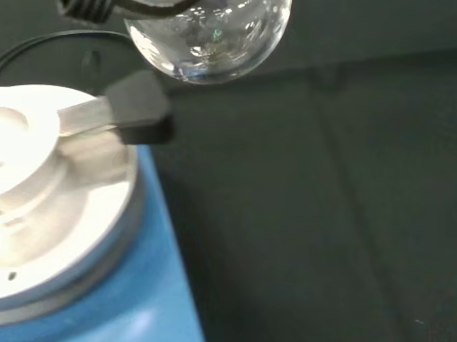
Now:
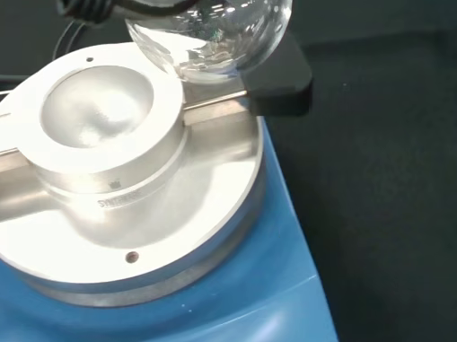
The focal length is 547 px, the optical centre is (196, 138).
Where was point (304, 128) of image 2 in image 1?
[196, 158]
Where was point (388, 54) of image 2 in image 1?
[269, 89]
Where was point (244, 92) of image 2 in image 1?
[114, 124]
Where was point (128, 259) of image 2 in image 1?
[10, 278]
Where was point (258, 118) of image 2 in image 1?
[130, 147]
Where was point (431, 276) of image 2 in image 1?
[301, 281]
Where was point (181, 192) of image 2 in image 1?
[61, 216]
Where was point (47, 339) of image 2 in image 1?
out of view
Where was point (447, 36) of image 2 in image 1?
[320, 71]
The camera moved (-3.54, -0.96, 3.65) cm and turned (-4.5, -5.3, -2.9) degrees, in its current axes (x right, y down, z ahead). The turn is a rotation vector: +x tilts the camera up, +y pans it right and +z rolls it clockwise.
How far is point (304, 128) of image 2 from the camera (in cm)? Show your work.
In image 1: (196, 158)
Lens distortion: small
With the camera's turn undone = (196, 158) rotated by (4.5, 5.3, 2.9) degrees = (247, 116)
Parallax in x = 247 − 304 = -57 px
Pixels from centre = 247 − 196 = 51 px
Depth = (focal length × move right − pixels from centre × move ahead) ÷ parallax = (547 × (-3.54) − 51 × 3.65) ÷ (-57) = (-1936.38 − 186.15) ÷ (-57) = -2122.53 ÷ (-57) = 37.2 cm
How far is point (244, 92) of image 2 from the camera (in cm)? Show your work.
In image 1: (114, 124)
Lens distortion: small
With the camera's turn undone = (114, 124) rotated by (4.5, 5.3, 2.9) degrees = (167, 78)
Parallax in x = 167 − 244 = -77 px
Pixels from centre = 167 − 196 = -29 px
Depth = (focal length × move right − pixels from centre × move ahead) ÷ parallax = (547 × (-3.54) − (-29) × 3.65) ÷ (-77) = (-1936.38 − (-105.85)) ÷ (-77) = -1830.53 ÷ (-77) = 23.8 cm
